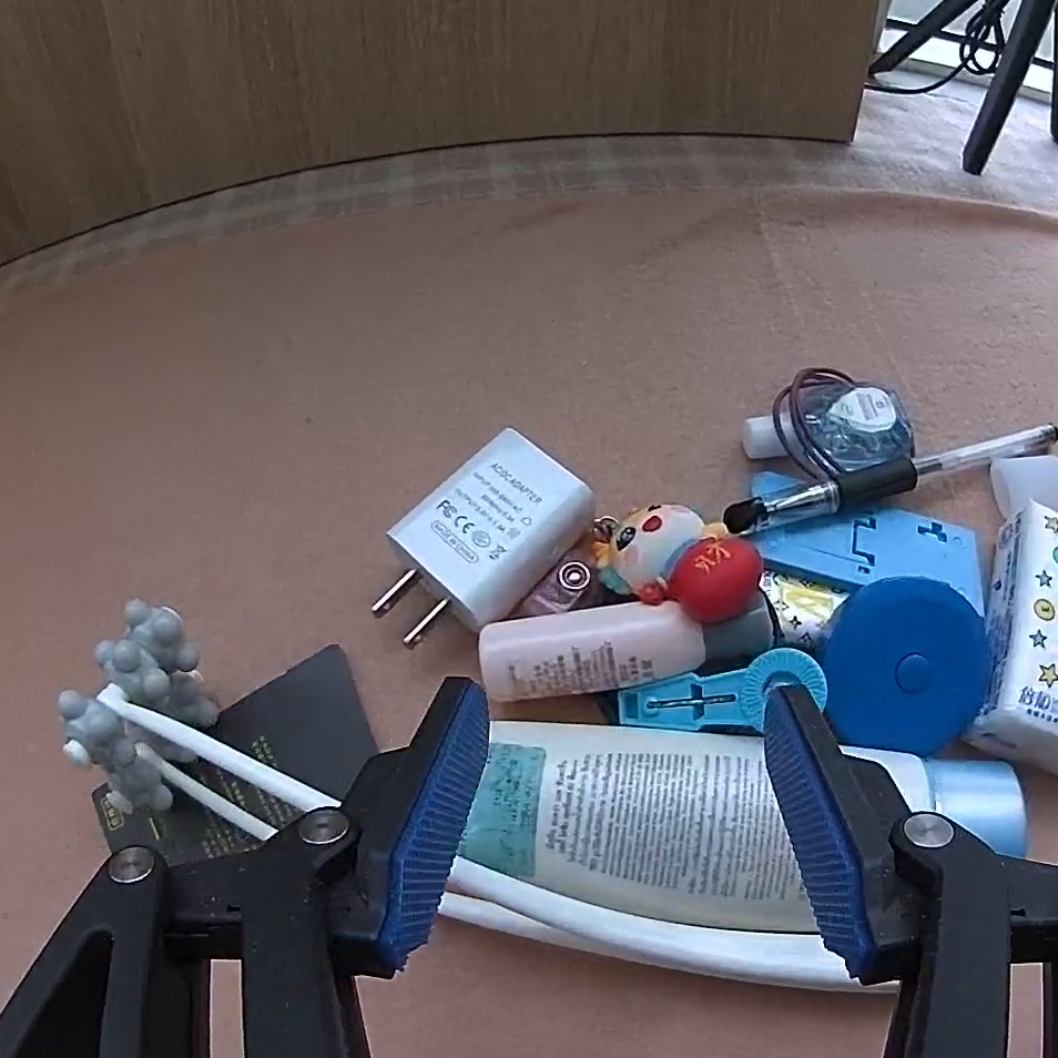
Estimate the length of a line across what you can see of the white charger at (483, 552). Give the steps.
Real size ≈ 3.7 cm
Endpoints: (427, 496), (525, 594)
Apparent size = sqrt((525 - 427)^2 + (594 - 496)^2) = 139 px
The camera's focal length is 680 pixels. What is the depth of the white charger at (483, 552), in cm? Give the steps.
Distance from the camera = focal length * real size / apparent size = 680 * 3.7 / 139 = 18.1 cm
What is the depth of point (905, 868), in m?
0.070
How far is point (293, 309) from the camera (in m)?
0.236
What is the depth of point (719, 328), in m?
0.241
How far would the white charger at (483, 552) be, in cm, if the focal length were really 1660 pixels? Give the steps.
Distance from the camera = focal length * real size / apparent size = 1660 * 3.7 / 139 = 44.2 cm
